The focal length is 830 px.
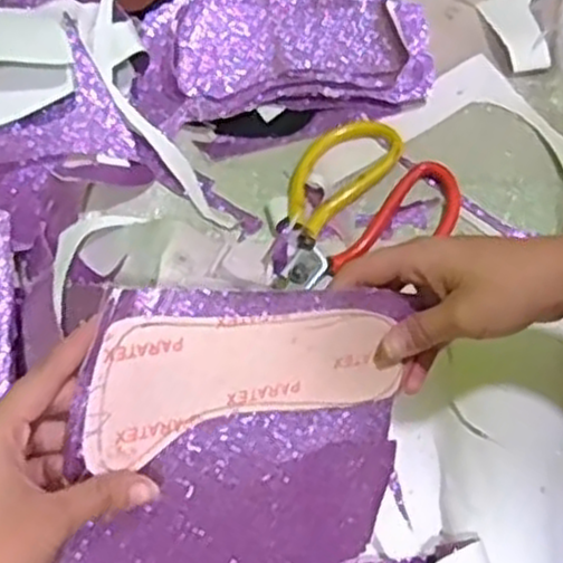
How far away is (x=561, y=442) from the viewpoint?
50.2 cm

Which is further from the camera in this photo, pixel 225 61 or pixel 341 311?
pixel 225 61

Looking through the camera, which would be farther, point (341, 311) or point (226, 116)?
point (226, 116)

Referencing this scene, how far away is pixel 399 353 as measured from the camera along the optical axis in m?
0.433

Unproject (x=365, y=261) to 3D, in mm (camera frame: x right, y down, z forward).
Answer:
(45, -11, 435)

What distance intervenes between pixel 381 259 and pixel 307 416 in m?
0.089

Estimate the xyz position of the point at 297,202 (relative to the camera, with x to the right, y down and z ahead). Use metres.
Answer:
(0.012, -0.055, 0.580)

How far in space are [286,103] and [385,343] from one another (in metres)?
0.242

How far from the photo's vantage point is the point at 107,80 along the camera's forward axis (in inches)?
22.80

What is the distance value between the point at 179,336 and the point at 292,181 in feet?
0.668

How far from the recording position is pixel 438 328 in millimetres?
424

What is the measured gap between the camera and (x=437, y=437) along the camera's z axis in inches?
20.50

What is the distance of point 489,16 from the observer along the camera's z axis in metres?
0.624

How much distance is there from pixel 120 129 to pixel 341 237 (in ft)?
0.565

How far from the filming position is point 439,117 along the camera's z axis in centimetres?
61.7

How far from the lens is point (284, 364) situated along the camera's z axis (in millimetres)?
431

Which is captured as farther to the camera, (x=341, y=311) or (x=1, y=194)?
(x=1, y=194)

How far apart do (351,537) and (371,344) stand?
0.363ft

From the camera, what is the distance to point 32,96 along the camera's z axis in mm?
586

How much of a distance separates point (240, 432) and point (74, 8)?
1.089 feet

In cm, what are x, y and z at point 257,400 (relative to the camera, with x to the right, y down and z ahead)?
(-1.1, 5.9, 42.8)
